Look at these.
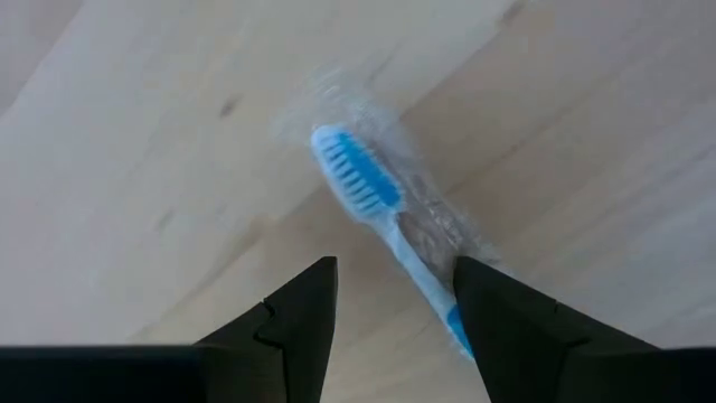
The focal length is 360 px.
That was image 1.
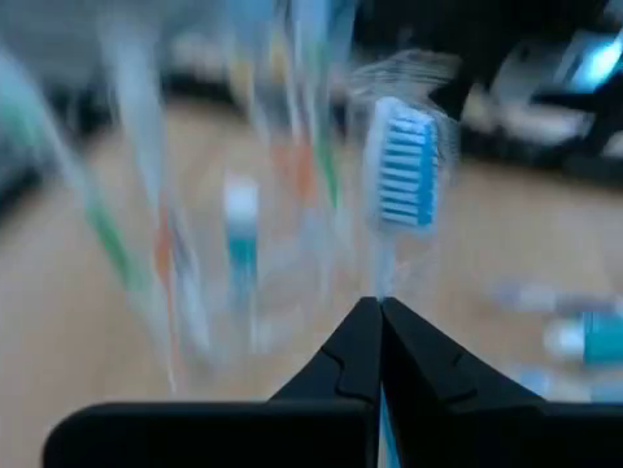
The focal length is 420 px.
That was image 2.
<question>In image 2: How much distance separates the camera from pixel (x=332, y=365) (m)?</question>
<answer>Roughly 0.068 m</answer>
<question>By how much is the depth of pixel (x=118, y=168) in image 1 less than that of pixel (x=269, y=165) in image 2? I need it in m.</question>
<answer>0.322 m</answer>
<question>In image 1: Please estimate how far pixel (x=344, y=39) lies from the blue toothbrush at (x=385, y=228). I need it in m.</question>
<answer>Roughly 0.055 m</answer>
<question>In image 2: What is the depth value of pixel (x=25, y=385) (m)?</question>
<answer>Roughly 0.261 m</answer>
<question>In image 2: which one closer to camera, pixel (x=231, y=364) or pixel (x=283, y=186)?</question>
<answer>Pixel (x=231, y=364)</answer>
